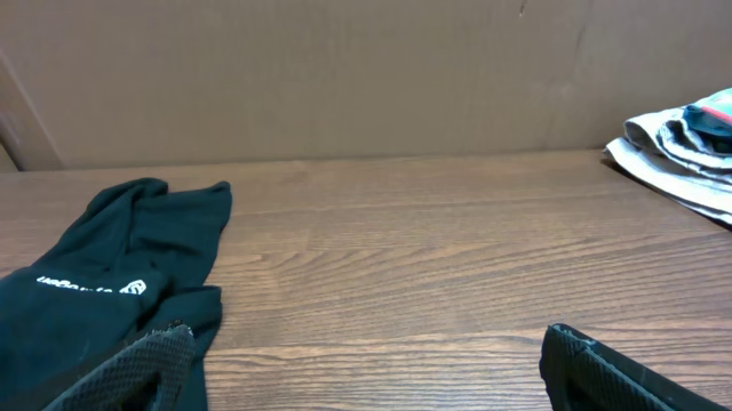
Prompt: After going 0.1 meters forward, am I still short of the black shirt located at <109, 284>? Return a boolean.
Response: true

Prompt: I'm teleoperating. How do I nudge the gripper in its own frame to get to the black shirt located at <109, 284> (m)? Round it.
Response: 0.21 meters left, 0.11 meters down, 0.17 meters forward

